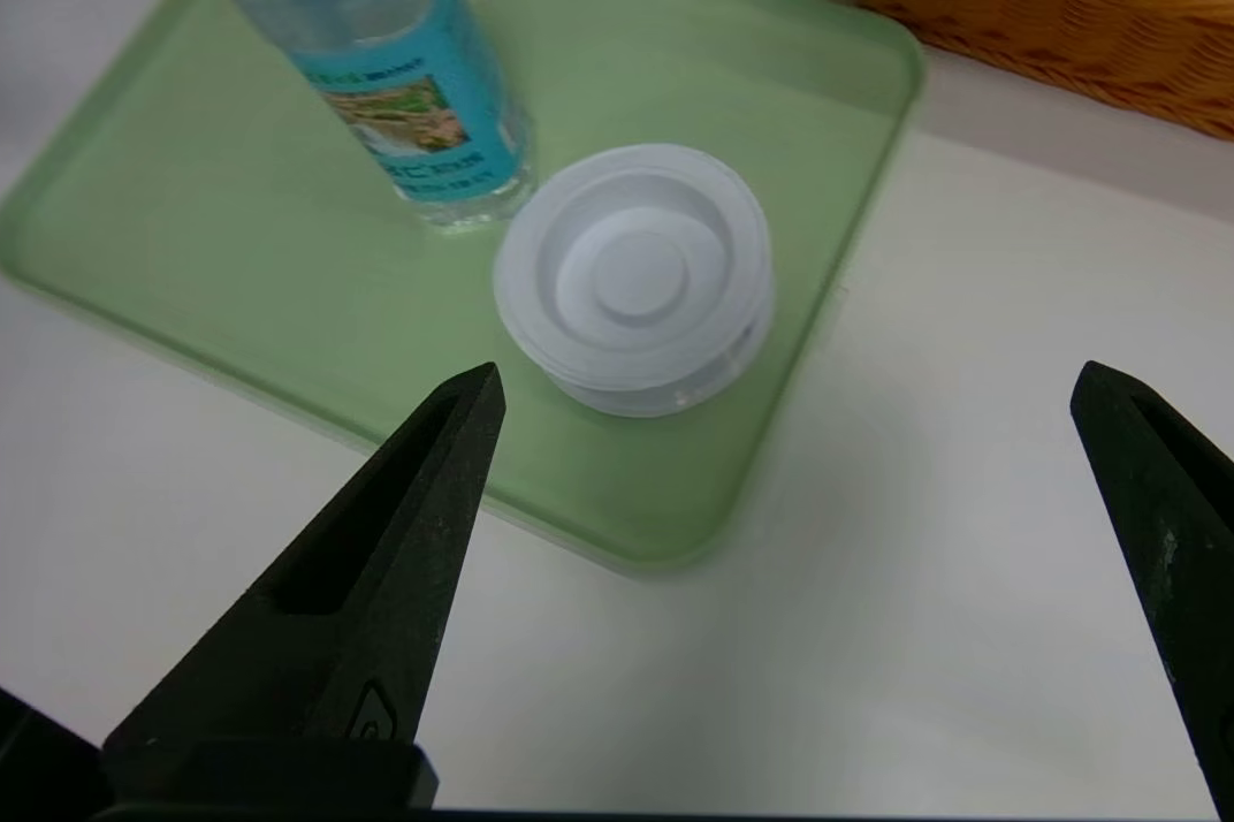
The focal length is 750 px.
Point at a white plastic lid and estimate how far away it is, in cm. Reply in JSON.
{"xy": [635, 297], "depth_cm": 29.1}
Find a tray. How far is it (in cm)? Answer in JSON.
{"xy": [205, 217], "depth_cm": 34.8}
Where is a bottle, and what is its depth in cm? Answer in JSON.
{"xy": [395, 59], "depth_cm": 24.1}
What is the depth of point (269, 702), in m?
0.06
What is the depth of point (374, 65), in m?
0.24
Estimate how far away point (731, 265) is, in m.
0.28
